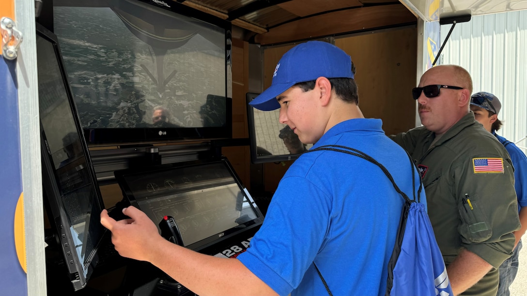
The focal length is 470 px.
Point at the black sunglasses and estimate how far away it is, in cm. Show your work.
Position in the image: (430, 90)
Edges: (411, 93), (462, 87)
Size in pixels = sqrt((462 - 411)**2 + (93 - 87)**2) = 51 px
Actual size ~ 16.6 cm
Distance = focal length * actual size / size in pixels = 470 * 16.6 / 51 = 153.0 cm
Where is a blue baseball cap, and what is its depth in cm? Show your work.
Position in the image: (303, 69)
Edges: (249, 103), (341, 49)
Size in pixels = sqrt((341 - 249)**2 + (103 - 49)**2) = 107 px
Actual size ~ 22.2 cm
Distance = focal length * actual size / size in pixels = 470 * 22.2 / 107 = 97.5 cm
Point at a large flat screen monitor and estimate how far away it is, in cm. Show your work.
Position in the image: (66, 167)
Edges: (42, 28), (85, 285)
Size in pixels = sqrt((85 - 42)**2 + (285 - 28)**2) = 261 px
Actual size ~ 51.4 cm
Distance = focal length * actual size / size in pixels = 470 * 51.4 / 261 = 92.6 cm
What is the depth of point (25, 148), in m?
0.689
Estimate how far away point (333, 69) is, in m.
0.957
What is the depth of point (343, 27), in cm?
220.2
